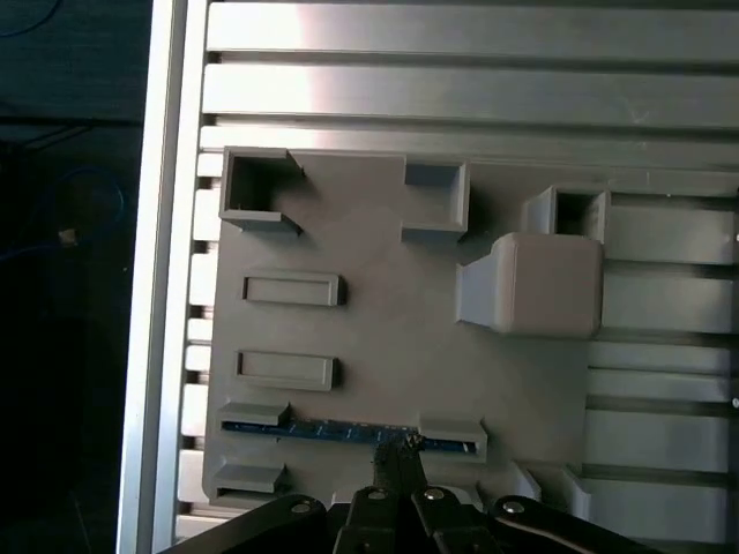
In terms of distance to the camera, between the spot at pixel column 379, row 191 and the spot at pixel column 45, row 30 the larger belongs to the spot at pixel column 45, row 30.
The depth of the spot at pixel column 544, row 401 is 25.8cm.
The spot at pixel column 530, row 151 sits 26.8cm from the camera.
